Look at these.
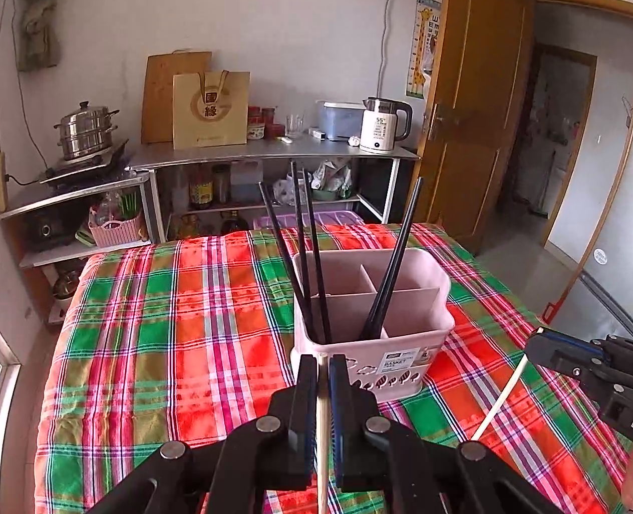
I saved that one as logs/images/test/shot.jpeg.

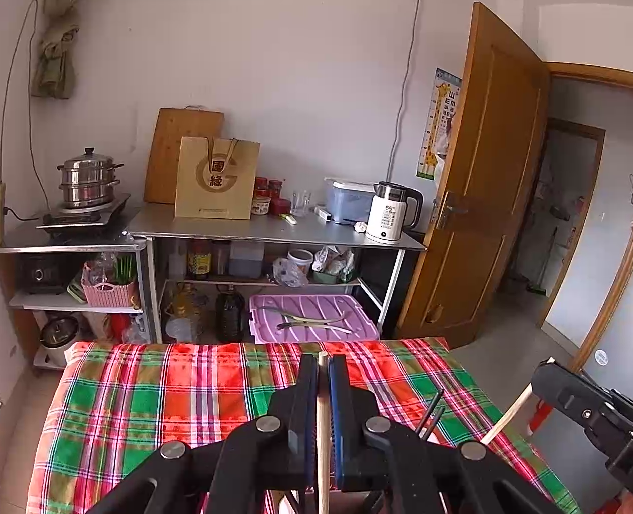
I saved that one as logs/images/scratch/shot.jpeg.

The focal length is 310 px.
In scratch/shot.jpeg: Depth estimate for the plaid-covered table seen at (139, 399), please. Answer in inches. 14.6 in
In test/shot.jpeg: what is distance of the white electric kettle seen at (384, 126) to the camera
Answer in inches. 46.0 in
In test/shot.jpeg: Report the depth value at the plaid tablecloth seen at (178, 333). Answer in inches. 14.5 in
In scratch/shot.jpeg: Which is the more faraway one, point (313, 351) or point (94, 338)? point (94, 338)
